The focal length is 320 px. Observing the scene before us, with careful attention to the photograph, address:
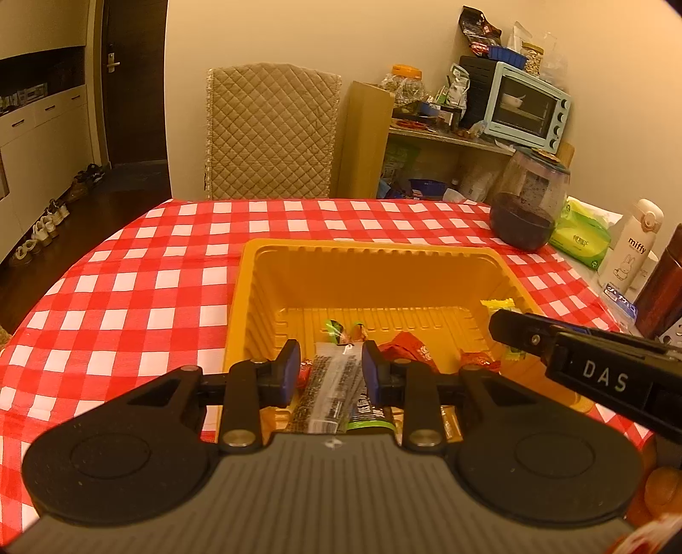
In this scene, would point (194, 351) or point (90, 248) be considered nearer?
point (194, 351)

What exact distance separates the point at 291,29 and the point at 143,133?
2.114m

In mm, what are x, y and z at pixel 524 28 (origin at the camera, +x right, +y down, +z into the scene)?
(878, -1098, 928)

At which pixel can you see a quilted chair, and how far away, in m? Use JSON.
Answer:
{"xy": [273, 132], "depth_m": 0.951}

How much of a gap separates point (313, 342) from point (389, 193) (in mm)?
886

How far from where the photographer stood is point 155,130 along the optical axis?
2.315m

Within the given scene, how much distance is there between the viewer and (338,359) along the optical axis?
0.227 meters

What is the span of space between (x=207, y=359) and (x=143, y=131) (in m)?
2.911

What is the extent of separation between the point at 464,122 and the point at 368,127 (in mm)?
432

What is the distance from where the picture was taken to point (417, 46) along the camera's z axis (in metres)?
1.031

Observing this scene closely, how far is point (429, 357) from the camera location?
25.6cm

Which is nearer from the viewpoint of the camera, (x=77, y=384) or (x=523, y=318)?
(x=523, y=318)

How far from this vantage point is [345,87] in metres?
1.094

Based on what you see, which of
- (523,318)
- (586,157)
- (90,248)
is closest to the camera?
(523,318)

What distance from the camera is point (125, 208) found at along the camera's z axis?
1.878m

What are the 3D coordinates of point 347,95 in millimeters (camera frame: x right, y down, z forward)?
(57, -681, 1118)

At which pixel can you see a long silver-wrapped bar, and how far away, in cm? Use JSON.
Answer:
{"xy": [328, 392], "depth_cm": 20.7}

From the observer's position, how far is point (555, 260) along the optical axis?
468 millimetres

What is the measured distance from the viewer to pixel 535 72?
870 millimetres

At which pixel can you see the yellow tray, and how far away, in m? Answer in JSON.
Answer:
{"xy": [375, 273], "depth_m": 0.314}
